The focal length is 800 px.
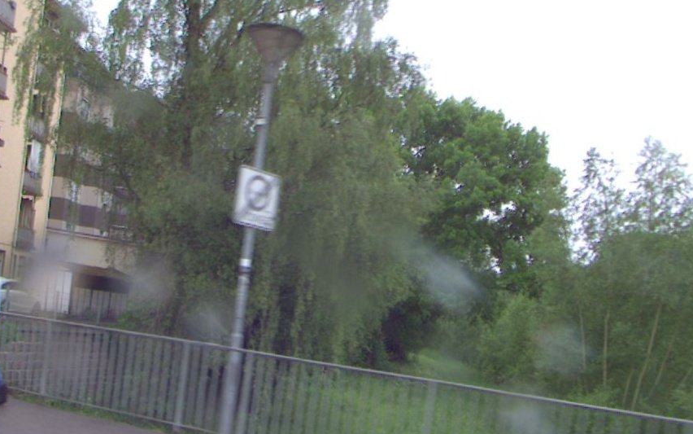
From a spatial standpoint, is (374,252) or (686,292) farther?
(686,292)

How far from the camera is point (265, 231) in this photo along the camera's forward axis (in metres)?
8.88

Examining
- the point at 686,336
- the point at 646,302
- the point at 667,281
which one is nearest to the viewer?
the point at 667,281

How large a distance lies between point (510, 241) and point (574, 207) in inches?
861

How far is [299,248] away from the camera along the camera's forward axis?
24739 millimetres

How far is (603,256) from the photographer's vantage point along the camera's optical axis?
40367mm

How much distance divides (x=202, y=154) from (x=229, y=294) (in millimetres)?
4629

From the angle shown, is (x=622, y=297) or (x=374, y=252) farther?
(x=622, y=297)

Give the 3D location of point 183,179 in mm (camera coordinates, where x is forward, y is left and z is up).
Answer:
(21426, 4397, 963)

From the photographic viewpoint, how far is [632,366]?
35919 millimetres

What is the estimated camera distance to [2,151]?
39182mm

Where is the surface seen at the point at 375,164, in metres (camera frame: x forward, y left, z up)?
(24.19, -0.79, 1.43)

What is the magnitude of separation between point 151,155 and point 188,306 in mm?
4752

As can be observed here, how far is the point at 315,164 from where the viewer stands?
2193 centimetres

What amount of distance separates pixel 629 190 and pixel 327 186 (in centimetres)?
2408

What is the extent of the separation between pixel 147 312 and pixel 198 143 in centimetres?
684

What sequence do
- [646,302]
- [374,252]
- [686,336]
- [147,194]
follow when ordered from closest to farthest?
[374,252]
[147,194]
[646,302]
[686,336]

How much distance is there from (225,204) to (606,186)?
2162 cm

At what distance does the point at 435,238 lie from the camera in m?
63.6

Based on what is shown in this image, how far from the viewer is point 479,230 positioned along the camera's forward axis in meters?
63.8

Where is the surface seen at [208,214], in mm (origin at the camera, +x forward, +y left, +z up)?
(22115, 3824, 61)

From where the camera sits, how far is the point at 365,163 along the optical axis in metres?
24.0
